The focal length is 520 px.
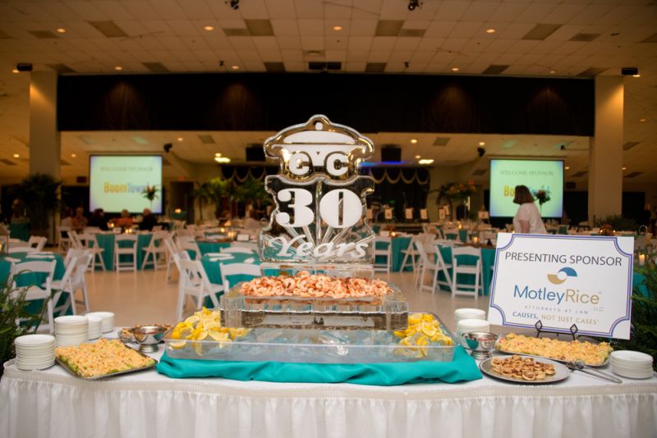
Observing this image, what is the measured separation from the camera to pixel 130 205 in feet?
54.3

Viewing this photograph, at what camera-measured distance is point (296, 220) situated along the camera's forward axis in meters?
2.26

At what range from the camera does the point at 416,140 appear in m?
16.3

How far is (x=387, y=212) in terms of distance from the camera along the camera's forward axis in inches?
492

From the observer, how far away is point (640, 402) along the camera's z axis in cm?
177

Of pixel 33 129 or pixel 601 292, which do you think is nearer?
pixel 601 292

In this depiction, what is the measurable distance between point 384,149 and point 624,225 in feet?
23.3

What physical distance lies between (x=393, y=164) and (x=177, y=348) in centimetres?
1985

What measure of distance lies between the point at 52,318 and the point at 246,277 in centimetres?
200

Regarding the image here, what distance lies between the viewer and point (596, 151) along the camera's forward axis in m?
12.9

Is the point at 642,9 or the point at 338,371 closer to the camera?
the point at 338,371

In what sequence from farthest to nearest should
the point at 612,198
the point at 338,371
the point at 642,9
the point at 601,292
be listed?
the point at 612,198 → the point at 642,9 → the point at 601,292 → the point at 338,371

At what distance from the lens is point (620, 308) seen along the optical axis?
6.80 ft

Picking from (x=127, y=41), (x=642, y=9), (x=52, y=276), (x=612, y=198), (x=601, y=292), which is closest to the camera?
(x=601, y=292)

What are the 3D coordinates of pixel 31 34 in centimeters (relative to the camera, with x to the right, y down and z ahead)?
(-581, -361, 1012)

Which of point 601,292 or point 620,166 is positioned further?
point 620,166

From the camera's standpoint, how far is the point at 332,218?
2.25m

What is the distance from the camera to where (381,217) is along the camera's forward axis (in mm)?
19391

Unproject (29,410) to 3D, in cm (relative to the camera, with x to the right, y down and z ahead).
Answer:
(-107, 69, 186)

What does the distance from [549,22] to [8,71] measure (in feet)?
40.4

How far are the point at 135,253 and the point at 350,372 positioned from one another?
8.71 metres

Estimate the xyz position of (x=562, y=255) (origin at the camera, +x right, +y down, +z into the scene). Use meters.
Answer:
(0.99, 0.15, 2.19)

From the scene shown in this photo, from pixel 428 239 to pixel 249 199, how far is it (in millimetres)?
6170
